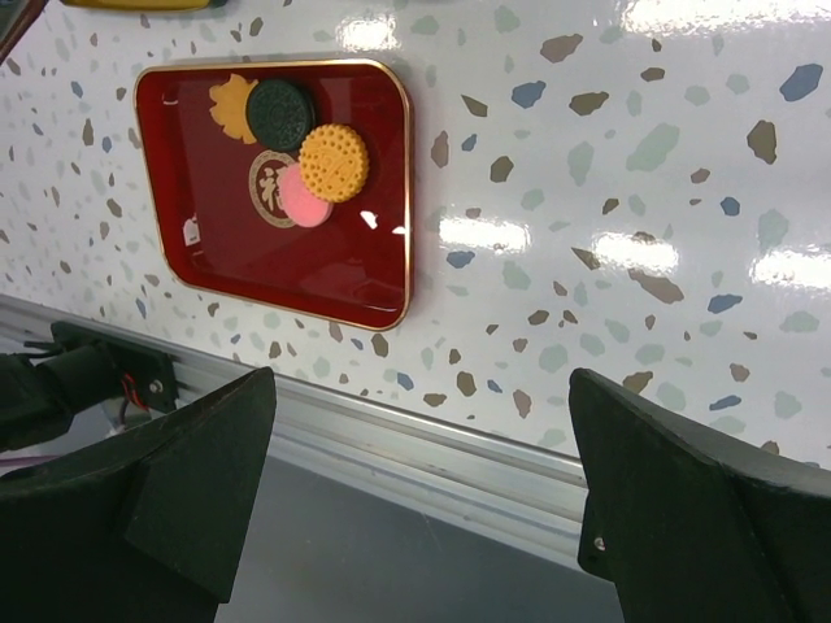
Operator: is the robot's hand on the left or right of the red tray located at (229, 243) in this shot?
Robot: Right.
Operator: Would the fingertips overshoot the red tray located at (229, 243) if the gripper advanced 0.3 metres? Reply YES or NO.
Robot: YES.
Operator: the spot where the red tray located at (229, 243) is: what camera-relative move (left/right, up/down, forward/back) gets the orange cookie located at (333, 152) there?
Robot: Left by 0.102 metres, down by 0.043 metres, forward by 0.094 metres.
